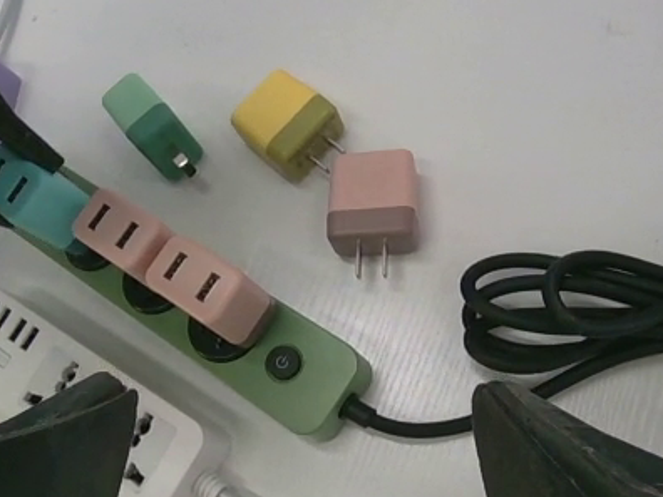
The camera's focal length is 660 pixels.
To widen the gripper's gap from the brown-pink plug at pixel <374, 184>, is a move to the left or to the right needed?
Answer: left
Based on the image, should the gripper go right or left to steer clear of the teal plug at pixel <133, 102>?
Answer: right
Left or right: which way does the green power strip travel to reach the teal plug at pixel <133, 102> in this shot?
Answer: left
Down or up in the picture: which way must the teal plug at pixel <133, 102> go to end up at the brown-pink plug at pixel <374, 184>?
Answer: down
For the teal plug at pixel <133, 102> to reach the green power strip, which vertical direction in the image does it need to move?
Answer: down
